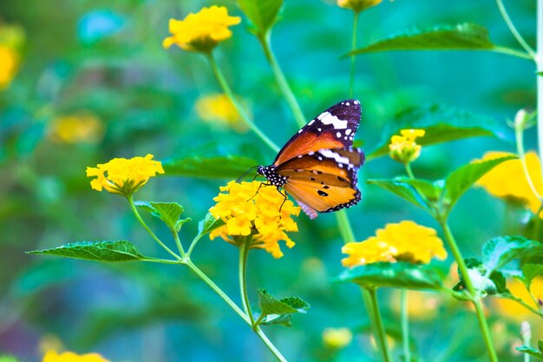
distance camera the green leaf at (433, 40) 42.7 cm or so.
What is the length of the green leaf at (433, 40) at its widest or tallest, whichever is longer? 5.4 cm or so.
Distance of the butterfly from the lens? Around 39.9 cm.
